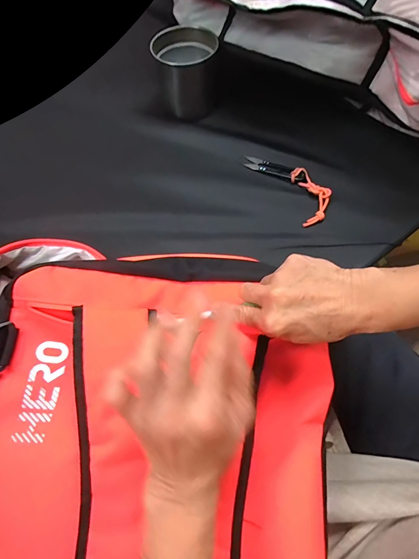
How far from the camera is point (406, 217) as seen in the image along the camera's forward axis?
439mm

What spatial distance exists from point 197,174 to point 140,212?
0.108m

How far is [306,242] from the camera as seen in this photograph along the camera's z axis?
1.413ft

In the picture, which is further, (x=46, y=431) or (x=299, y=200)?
(x=299, y=200)

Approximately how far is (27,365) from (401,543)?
1.347 ft

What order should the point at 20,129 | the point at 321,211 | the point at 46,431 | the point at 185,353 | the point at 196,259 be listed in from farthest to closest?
1. the point at 20,129
2. the point at 321,211
3. the point at 196,259
4. the point at 46,431
5. the point at 185,353

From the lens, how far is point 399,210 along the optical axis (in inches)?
17.58

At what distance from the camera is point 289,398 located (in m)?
0.328

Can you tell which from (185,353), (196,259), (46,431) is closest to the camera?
(185,353)

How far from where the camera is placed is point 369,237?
16.83 inches

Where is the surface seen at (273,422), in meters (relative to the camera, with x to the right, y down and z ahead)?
(0.066, 0.147, 0.326)

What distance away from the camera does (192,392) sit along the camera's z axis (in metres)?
0.204

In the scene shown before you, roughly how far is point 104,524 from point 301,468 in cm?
18.7

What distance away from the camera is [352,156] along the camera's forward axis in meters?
0.487

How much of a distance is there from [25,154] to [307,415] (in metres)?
0.585

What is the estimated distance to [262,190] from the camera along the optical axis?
1.546 feet

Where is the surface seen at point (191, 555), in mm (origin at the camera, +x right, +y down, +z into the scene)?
(-12, 183, 210)

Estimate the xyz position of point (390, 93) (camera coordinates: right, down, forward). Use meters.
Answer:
(0.227, -0.233, 0.396)

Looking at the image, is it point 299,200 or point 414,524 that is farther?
point 299,200

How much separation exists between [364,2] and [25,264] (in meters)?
0.512

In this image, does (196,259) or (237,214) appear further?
(237,214)

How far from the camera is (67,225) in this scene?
0.455 meters

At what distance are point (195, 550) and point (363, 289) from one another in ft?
0.752
